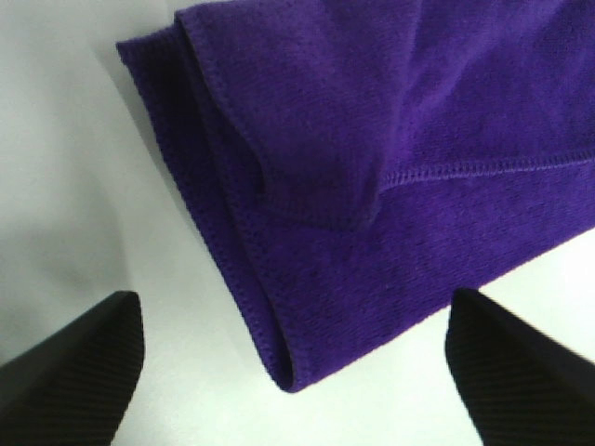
Looking at this photo, what's the depth of point 178,356? [millimetres]
about 154 mm
Looking at this photo, what's the depth of point 559,252? [millimetres]
about 211 mm
Looking at this photo, what's the depth of the towel near 372,166? [millimetres]
about 148 mm
Looking at this photo, what's the depth of point 573,339? [millimetres]
about 220 mm
